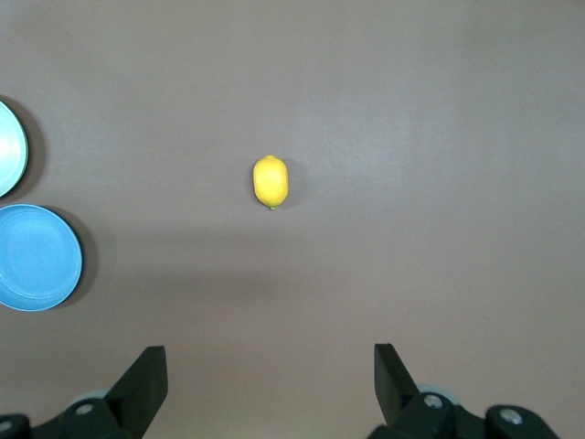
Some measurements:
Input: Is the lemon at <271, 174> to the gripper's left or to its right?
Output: Left.
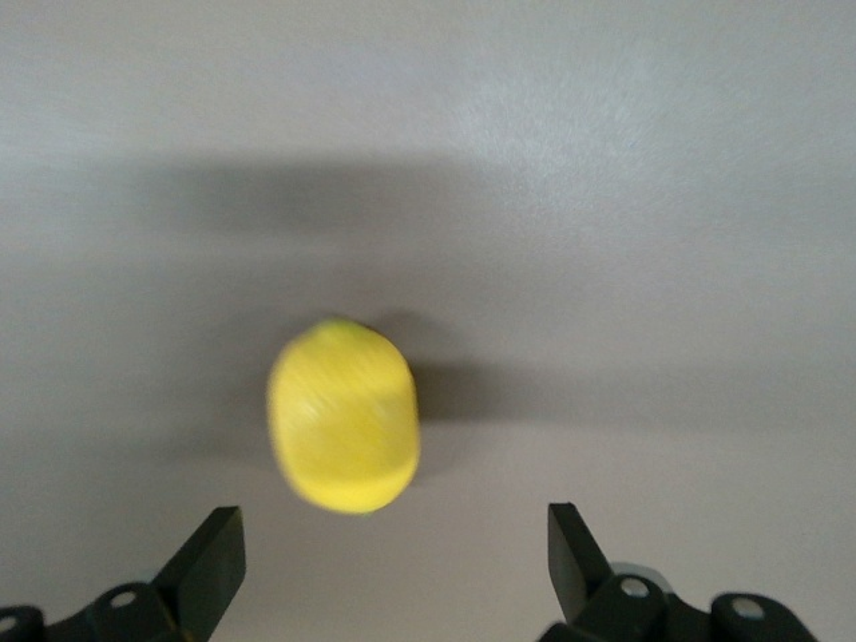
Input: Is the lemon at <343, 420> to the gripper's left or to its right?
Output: Left.
